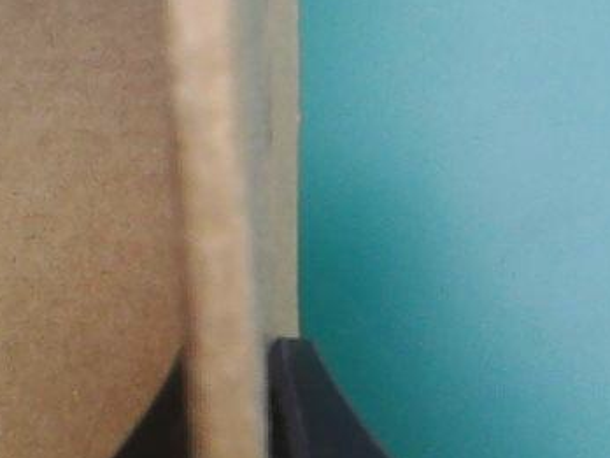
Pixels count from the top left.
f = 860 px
The distance from the camera to the surface at (609,318) comes out to 10.9 inches.
The distance from the camera to the surface at (6,322) comes out to 6.2 inches.
The distance from the camera to the surface at (428,357) comes out to 11.3 inches.
The distance from the camera to the surface at (148,69) comes out to 5.9 inches.
The distance from the camera to the surface at (30,183) comes out to 6.0 inches.
The distance from the camera to the surface at (368,418) comes out to 11.3 inches.
Straight-line distance, the surface at (148,69) to the surface at (428,357): 6.5 inches.
